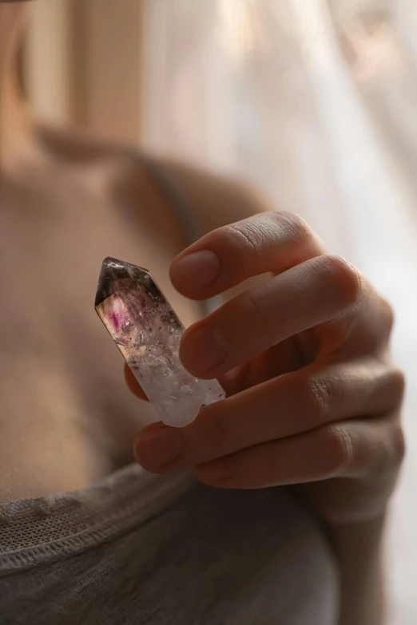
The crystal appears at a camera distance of 229mm.
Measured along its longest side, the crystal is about 48mm.
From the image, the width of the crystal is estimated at 17mm.
